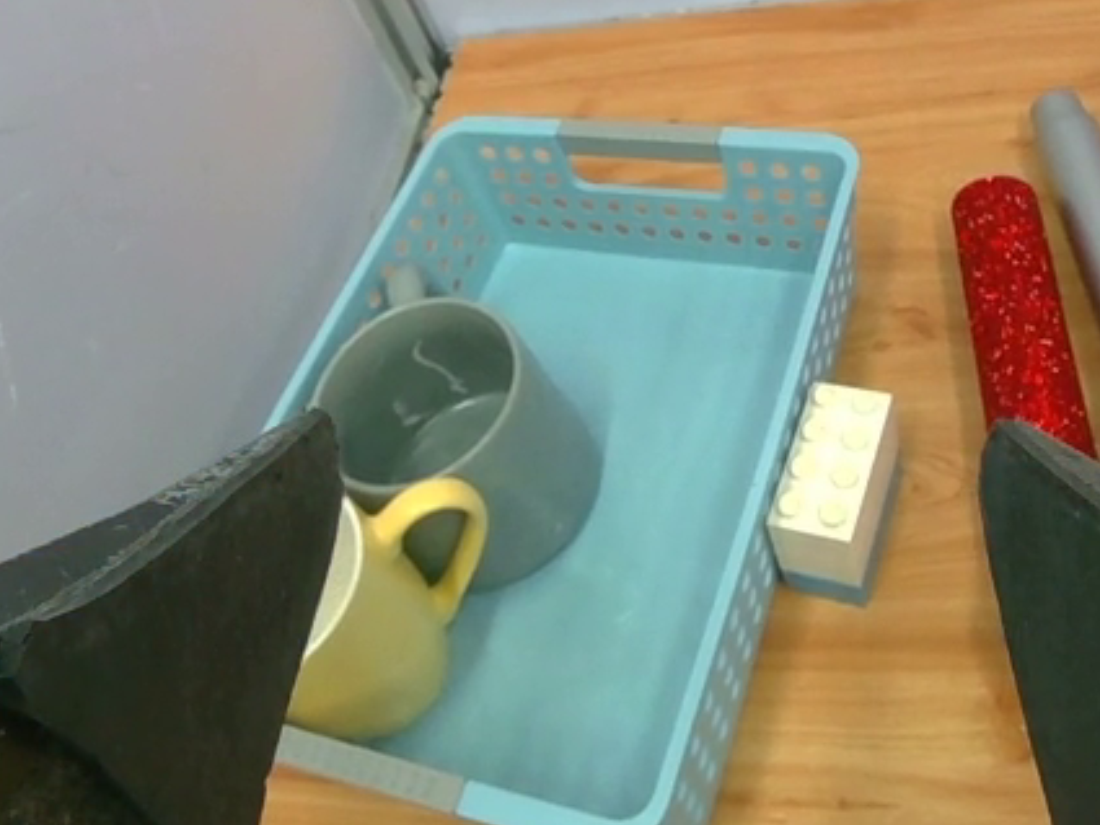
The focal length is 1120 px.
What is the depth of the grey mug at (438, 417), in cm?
47.2
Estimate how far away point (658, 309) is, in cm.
55.0
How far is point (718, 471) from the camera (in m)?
0.487
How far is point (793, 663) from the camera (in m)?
0.430
